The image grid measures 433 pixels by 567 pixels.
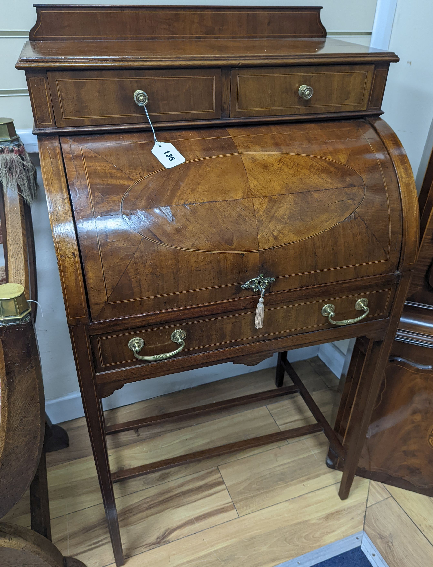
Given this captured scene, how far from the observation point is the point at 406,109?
5.11 ft

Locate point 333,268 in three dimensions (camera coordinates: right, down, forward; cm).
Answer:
(28, -4, 101)

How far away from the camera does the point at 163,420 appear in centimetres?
165

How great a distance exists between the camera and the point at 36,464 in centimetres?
88

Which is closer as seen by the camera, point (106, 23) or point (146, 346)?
point (146, 346)

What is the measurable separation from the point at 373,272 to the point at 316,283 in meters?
0.16

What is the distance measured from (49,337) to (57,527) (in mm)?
662

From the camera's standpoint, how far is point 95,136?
0.94 metres

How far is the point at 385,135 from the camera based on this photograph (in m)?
1.07

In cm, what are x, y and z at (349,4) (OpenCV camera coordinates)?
(45, -95, 142)

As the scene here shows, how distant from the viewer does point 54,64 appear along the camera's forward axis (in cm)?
84

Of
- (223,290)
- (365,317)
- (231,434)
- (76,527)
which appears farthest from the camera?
(231,434)

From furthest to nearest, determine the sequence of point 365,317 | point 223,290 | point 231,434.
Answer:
point 231,434 > point 365,317 > point 223,290

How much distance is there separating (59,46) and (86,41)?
12 cm

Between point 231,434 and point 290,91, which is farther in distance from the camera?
point 231,434

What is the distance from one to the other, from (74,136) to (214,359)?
2.01 feet

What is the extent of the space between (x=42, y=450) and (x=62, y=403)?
0.66m

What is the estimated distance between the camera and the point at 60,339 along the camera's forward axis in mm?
1628

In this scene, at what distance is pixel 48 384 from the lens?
1701 mm

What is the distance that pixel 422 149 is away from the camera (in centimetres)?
160

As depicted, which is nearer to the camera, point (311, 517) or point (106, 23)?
point (106, 23)

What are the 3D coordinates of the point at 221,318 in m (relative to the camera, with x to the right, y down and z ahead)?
(0.01, 0.08, 0.99)

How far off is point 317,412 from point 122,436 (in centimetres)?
81
